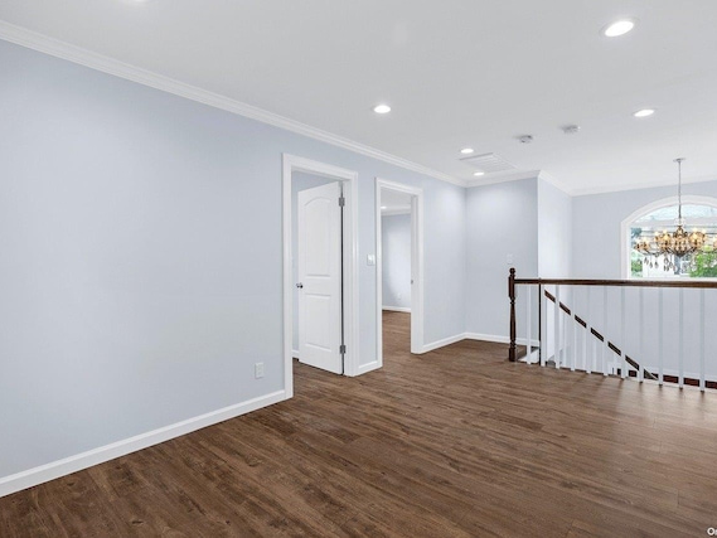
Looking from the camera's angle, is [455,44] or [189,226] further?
[189,226]

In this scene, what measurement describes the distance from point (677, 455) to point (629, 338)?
15.7ft

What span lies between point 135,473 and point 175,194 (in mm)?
1790

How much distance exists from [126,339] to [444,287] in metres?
4.02

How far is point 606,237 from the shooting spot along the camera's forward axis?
6.55 m

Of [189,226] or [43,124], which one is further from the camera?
[189,226]

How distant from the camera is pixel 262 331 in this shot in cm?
331

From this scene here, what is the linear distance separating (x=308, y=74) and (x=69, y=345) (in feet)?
7.37

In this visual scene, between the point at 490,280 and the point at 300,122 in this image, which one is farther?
the point at 490,280

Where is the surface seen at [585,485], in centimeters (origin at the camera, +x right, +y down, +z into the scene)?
(122, 116, 205)

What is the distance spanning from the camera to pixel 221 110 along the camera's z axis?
3.07 metres

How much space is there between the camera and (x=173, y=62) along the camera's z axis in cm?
252

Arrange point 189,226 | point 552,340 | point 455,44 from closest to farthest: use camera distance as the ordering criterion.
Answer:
point 455,44
point 189,226
point 552,340

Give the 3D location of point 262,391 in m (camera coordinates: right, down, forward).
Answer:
(-0.81, 1.03, 3.32)

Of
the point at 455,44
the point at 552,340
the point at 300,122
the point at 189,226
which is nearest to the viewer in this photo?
the point at 455,44

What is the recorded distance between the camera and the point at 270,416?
3124mm

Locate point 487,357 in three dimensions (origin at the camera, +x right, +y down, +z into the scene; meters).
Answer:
(1.61, 1.10, 4.82)

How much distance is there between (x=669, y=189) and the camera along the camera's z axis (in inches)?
237

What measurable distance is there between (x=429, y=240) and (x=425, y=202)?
51 centimetres

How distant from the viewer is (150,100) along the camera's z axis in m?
2.70

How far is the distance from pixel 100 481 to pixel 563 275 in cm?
653

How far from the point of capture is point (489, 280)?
226 inches

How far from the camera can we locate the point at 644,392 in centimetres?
342
